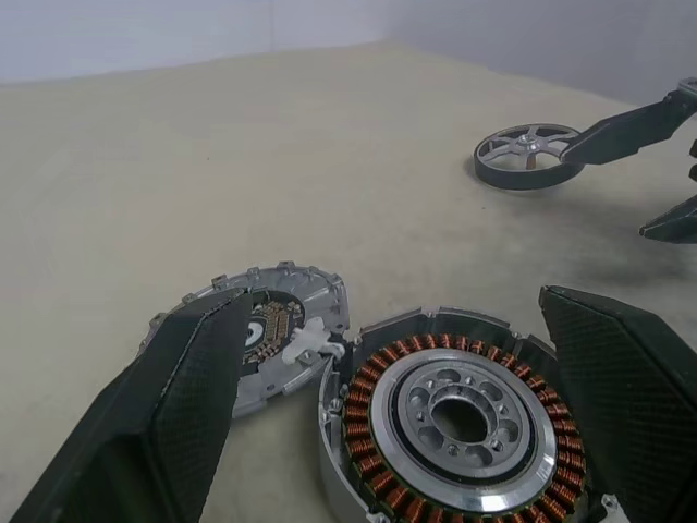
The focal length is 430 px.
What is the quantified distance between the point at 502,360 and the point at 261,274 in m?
0.11

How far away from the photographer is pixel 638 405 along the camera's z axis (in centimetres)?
6.7

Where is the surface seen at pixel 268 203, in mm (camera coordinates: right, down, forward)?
(-53, -40, 286)

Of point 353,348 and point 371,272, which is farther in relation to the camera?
point 371,272

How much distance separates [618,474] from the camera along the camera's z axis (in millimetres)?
72

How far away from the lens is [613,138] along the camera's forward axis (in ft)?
0.81

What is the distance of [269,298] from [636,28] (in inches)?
38.22

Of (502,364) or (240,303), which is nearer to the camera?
(240,303)

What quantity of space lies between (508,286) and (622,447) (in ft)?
0.52

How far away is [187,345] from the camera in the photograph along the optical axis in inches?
2.64

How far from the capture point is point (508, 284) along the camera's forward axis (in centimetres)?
22.4

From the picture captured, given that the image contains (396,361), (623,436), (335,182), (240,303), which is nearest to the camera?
(623,436)

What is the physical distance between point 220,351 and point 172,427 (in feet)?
0.06

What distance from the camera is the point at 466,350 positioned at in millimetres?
164

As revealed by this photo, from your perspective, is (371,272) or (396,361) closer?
(396,361)

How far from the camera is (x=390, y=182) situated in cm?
31.8

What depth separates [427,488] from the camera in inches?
4.75

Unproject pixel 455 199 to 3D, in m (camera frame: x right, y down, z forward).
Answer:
(0.074, -0.044, 0.298)

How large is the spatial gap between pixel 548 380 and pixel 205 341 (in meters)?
0.14

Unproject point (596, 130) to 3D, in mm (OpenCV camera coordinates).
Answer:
(145, -78, 249)

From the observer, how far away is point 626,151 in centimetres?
24.9

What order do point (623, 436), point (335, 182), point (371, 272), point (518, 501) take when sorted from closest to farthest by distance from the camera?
point (623, 436), point (518, 501), point (371, 272), point (335, 182)

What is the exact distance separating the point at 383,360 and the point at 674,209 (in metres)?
0.16
